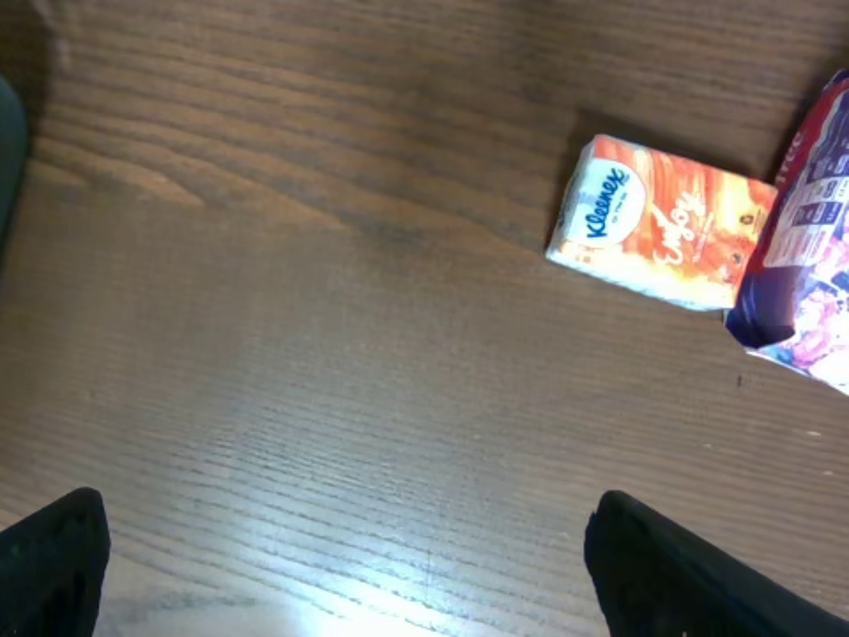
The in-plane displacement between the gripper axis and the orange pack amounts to 13 centimetres to the right and 1 centimetre up.
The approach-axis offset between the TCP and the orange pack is 15 centimetres.
